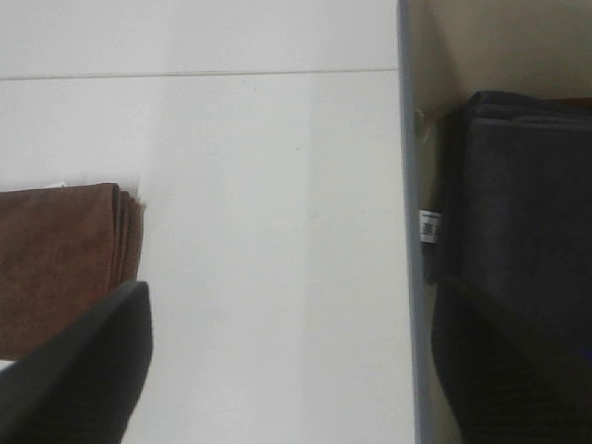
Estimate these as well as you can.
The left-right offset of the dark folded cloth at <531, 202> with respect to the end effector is 19.1 cm to the right.
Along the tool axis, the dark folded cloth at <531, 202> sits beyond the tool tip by 25.4 cm.
